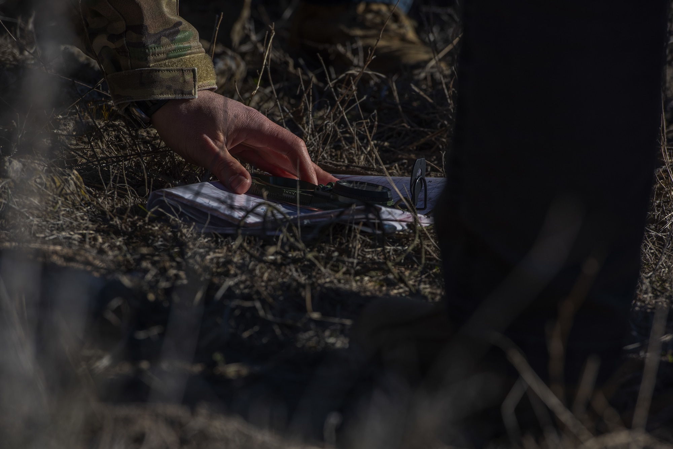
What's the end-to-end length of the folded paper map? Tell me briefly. 26.4 cm.
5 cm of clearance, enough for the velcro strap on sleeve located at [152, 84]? yes
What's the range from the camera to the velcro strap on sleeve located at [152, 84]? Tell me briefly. The velcro strap on sleeve located at [152, 84] sits about 81.6 cm away.
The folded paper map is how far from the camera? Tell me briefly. Maybe 77.2 cm.
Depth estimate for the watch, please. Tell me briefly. Its depth is about 83.9 cm.
